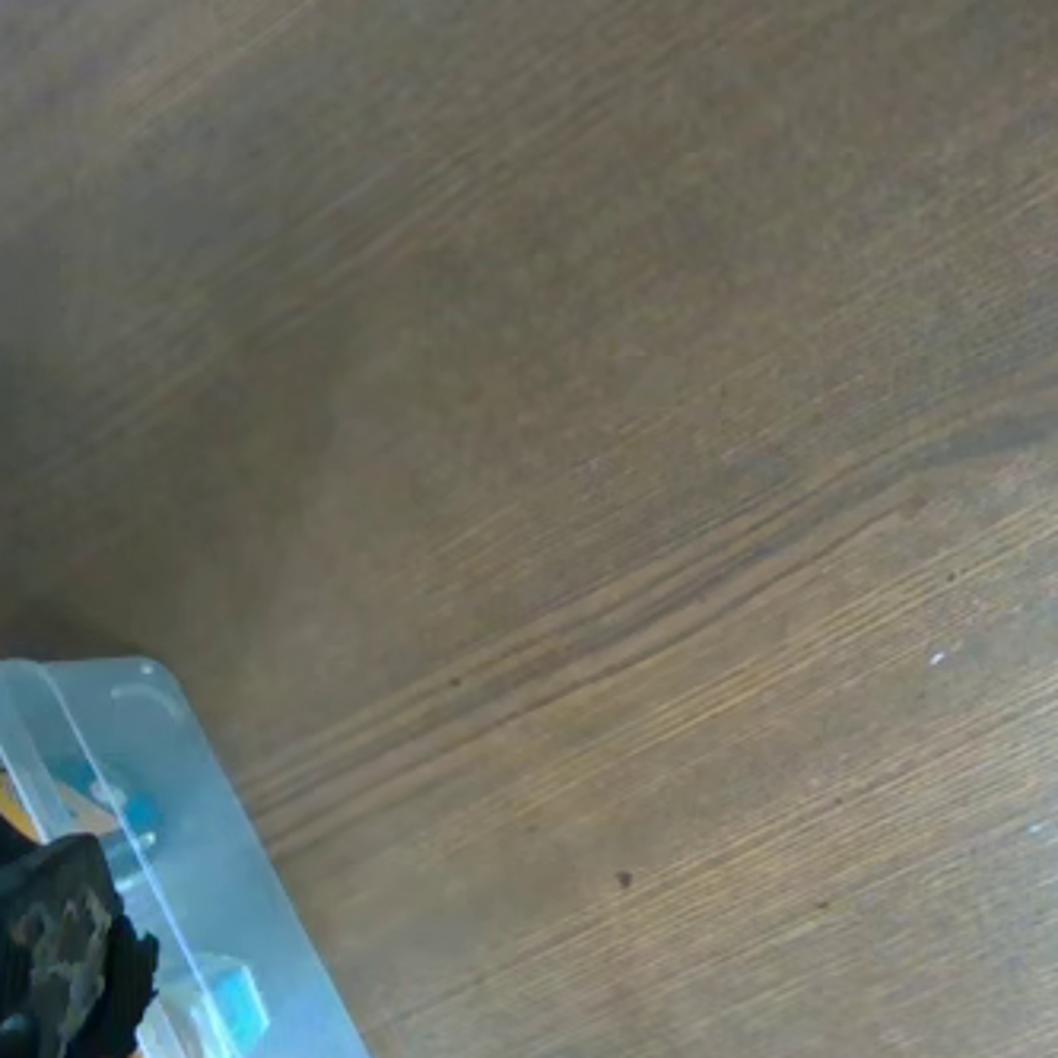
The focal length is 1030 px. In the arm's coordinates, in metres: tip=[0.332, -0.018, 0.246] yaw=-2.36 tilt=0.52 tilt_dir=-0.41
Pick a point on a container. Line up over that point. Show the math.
Container: pixel (87, 729)
Going straight down, the gripper lands at: (773, 658)
Gap right in the picture ≈ -0.211 m
Gap up in the picture ≈ -0.022 m
Picture right, in the arm's axes = (cos(yaw), sin(yaw)) = (cos(-2.36), sin(-2.36)) = (-0.710, -0.704)
Picture up, in the arm's axes = (-sin(yaw), cos(yaw)) = (0.704, -0.710)
Move = gap right × picture right + gap up × picture up = -0.211 × (-0.710, -0.704) + (-0.022) × (0.704, -0.710) = (0.134, 0.164) m
Target = tip + move = (0.332, -0.018) + (0.134, 0.164) = (0.466, 0.146) m
Length of the move = √(0.134² + 0.164²) = 0.212 m
Lined up already (within 0.02 m)? 0.212 ≥ 0.02, so no
